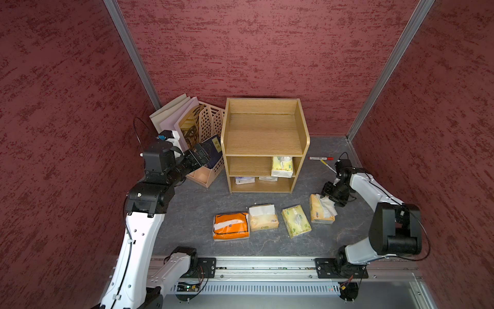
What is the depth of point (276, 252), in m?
0.80
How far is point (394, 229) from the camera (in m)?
0.45
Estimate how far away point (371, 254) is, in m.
0.53
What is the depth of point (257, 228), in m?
0.83
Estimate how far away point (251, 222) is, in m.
0.82
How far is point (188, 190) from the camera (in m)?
0.98
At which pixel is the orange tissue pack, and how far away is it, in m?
(233, 225), 0.790 m
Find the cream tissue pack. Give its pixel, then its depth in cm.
(264, 217), 83.8 cm
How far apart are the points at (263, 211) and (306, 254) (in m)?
0.25
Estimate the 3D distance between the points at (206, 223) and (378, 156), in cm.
95.9
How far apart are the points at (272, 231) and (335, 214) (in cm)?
29.7
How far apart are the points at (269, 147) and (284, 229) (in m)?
0.40
